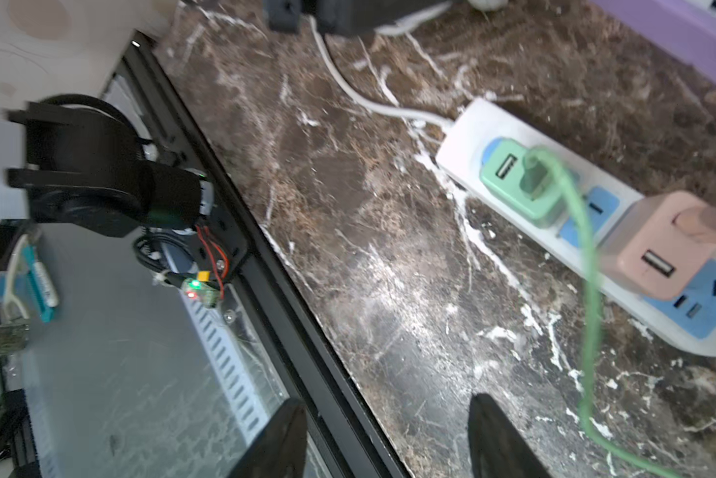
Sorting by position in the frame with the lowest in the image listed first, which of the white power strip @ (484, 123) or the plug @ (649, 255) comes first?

the plug

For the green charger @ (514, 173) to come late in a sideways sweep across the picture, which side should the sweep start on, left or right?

left

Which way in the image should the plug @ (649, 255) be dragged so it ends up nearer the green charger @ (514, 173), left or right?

left

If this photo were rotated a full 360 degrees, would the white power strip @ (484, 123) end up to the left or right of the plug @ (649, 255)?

left

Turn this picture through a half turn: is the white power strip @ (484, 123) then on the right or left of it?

left

